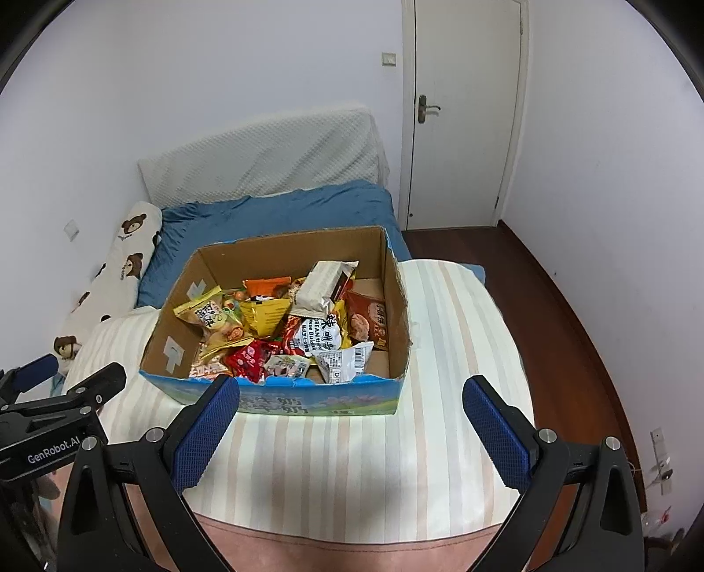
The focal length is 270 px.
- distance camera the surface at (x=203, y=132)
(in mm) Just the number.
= 1421
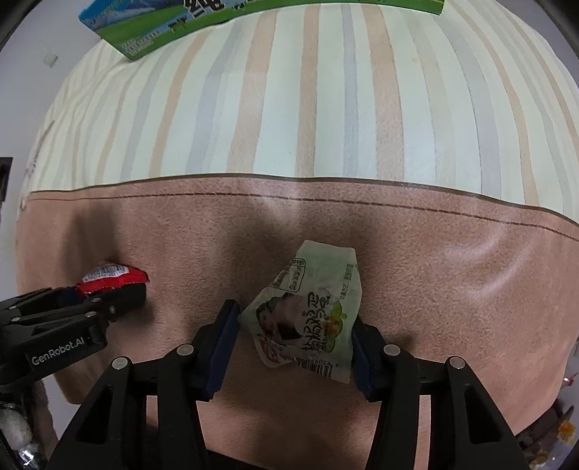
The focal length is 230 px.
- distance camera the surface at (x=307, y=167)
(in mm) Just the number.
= 111
